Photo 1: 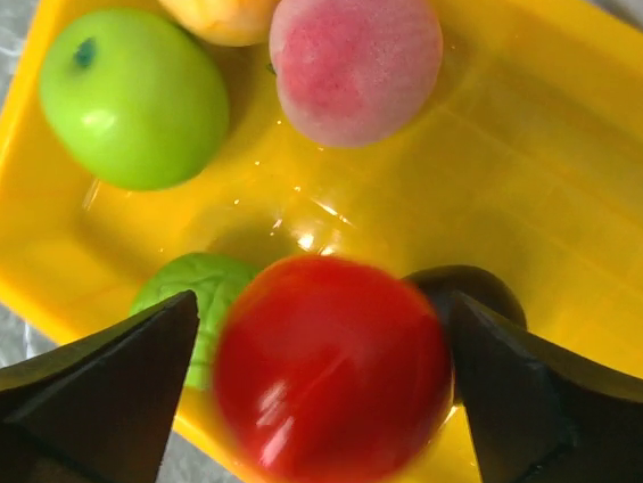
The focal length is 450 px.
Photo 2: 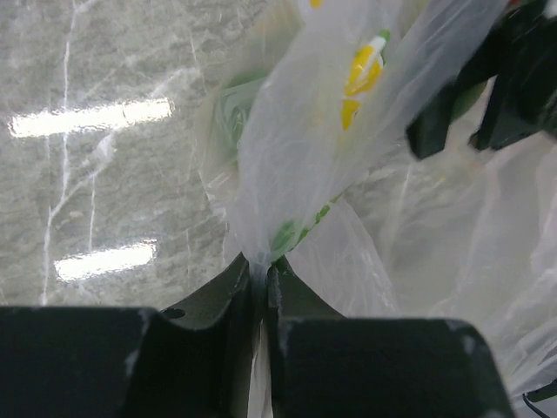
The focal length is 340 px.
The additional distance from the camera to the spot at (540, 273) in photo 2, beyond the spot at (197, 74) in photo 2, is 0.116 metres.
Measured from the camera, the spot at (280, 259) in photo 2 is 0.123 metres away.
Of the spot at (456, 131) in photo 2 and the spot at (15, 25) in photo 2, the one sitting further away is the spot at (456, 131) in photo 2.
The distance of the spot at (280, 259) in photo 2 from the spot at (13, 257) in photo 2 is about 0.239 metres.
